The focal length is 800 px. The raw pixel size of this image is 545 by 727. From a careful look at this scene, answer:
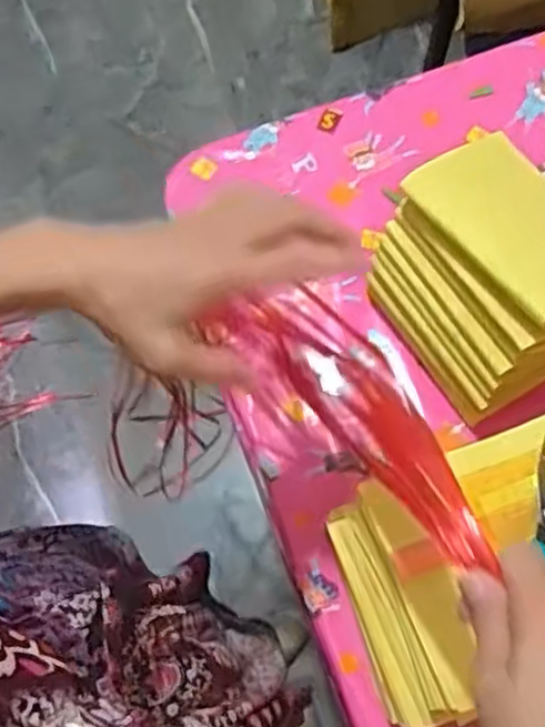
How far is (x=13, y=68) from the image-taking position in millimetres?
1790

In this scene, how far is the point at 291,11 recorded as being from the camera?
176.5 centimetres

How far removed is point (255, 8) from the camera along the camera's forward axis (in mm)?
1796

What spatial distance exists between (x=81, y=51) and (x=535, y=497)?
5.069 ft

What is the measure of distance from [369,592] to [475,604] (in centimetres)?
22.3

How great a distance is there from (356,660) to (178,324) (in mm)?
326

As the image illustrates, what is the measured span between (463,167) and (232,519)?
932mm

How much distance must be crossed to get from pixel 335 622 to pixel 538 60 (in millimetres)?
550

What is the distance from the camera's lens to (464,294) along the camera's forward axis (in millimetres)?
612

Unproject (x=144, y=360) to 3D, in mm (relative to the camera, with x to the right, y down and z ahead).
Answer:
(-65, 1, 424)

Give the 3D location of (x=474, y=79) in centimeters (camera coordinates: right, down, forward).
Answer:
(18.9, -25.7, 77.6)

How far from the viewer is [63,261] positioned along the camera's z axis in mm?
419

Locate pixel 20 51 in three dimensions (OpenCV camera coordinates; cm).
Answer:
(-51.5, -62.8, 180.0)

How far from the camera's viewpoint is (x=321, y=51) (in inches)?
68.37

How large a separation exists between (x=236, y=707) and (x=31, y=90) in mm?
1558

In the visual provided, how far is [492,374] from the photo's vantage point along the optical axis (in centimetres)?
60.7

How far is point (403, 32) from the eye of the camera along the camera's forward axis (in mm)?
1670

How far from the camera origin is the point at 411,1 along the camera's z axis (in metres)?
1.586
